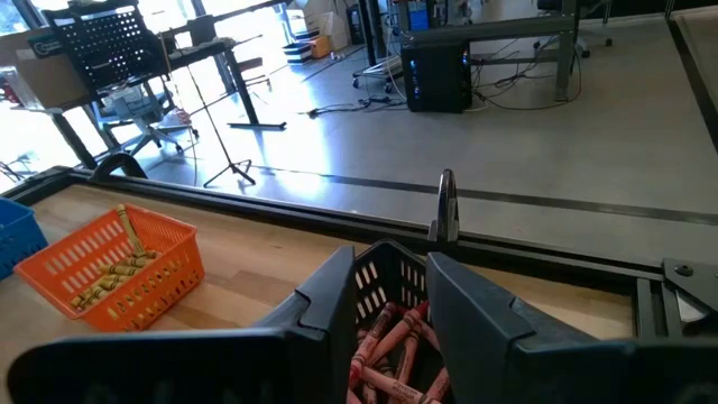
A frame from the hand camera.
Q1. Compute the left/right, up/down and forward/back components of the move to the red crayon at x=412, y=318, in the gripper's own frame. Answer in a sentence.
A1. The gripper should go 2.2 cm right, 10.4 cm down and 10.7 cm forward.

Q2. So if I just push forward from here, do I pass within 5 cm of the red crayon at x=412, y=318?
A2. no

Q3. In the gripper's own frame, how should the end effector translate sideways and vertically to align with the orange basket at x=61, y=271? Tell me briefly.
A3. It's 32.1 cm left and 13.8 cm down.

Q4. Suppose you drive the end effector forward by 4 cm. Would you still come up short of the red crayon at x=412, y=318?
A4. yes

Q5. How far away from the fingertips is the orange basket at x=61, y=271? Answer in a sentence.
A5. Distance from the claw tips to the orange basket is estimated at 41.4 cm.

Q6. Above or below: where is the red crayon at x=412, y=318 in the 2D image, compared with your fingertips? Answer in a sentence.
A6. The red crayon at x=412, y=318 appears below the fingertips in the 2D image.

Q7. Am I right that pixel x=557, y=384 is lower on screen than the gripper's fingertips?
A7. Yes.

